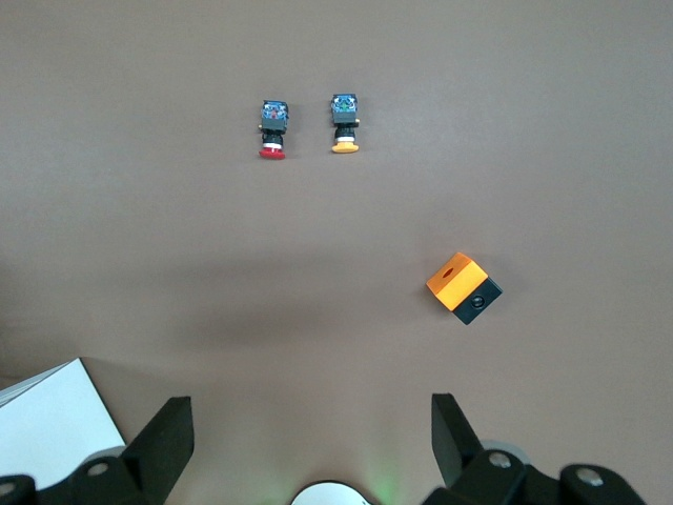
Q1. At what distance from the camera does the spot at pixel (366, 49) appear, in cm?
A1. 58.6cm

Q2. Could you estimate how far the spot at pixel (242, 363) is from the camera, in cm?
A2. 67.7cm

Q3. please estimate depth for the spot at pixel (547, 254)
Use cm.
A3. 63.3cm

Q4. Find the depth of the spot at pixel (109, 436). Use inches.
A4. 26.4in

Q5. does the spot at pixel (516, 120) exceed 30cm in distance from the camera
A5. yes

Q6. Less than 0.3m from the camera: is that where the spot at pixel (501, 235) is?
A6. no

